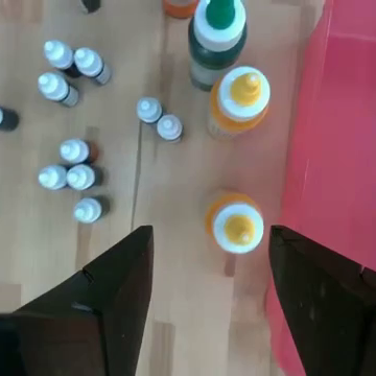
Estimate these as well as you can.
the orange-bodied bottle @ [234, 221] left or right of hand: Right
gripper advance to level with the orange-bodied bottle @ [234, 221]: 63 millimeters
